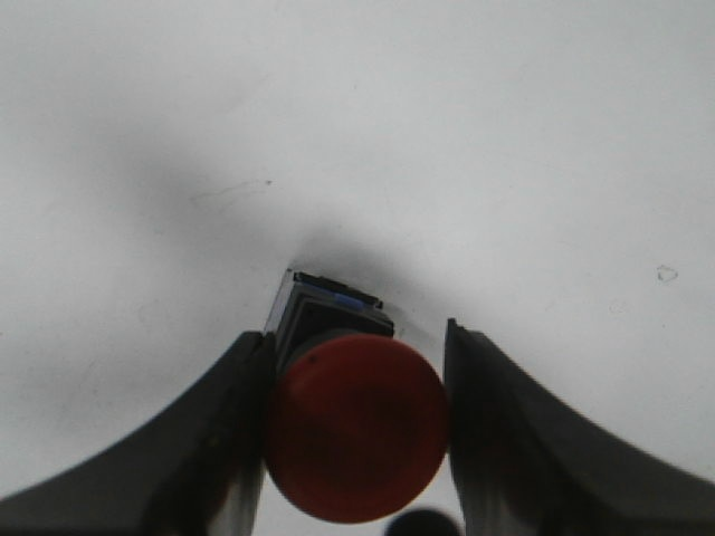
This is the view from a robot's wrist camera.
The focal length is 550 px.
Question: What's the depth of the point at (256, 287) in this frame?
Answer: It's 17.5 cm away.

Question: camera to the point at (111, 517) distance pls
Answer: Maybe 5.8 cm.

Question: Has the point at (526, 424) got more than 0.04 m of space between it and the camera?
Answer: Yes

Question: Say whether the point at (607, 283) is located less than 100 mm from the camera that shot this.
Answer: No

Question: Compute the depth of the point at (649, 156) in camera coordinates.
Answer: Roughly 20.1 cm.

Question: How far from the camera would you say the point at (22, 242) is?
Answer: The point at (22, 242) sits about 15.9 cm away.

